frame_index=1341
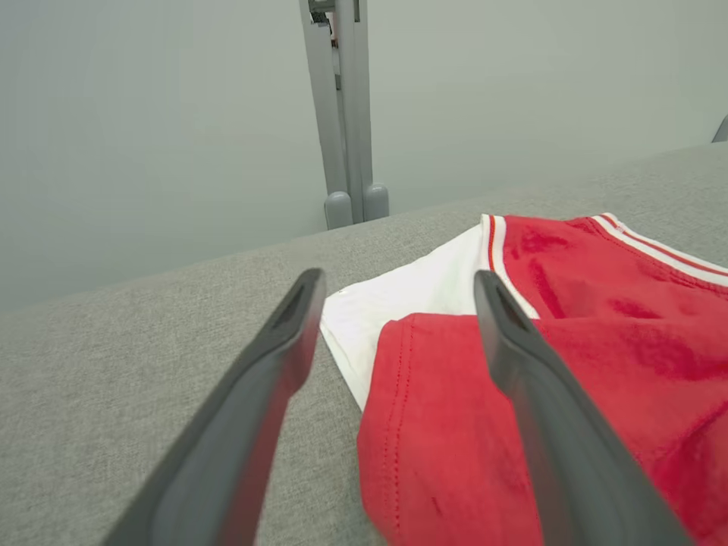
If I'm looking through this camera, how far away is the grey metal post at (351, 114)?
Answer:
50.2 centimetres
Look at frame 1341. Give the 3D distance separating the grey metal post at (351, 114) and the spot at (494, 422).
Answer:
45.5 centimetres
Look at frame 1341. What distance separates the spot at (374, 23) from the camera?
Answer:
43.5 centimetres
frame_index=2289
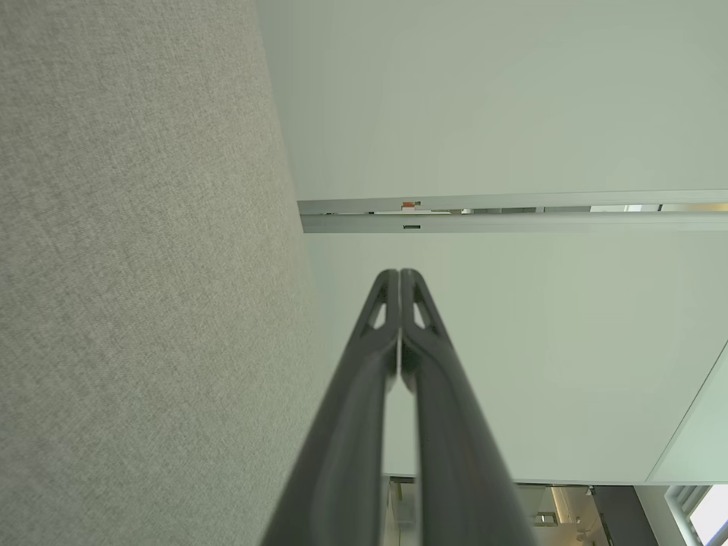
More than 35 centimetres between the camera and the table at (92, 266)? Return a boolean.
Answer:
false
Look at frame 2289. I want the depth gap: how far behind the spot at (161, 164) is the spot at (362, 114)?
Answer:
41.6 centimetres
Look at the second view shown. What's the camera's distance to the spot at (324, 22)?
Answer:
56.3 centimetres
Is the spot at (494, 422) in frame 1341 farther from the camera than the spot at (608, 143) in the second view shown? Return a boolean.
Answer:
false
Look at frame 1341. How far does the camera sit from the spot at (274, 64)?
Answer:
43.2 centimetres
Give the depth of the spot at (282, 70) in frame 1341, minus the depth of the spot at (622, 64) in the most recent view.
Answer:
-8.6 centimetres
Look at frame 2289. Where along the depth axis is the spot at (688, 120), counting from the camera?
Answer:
55.2 centimetres
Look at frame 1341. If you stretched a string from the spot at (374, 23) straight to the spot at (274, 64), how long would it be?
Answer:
13.3 centimetres
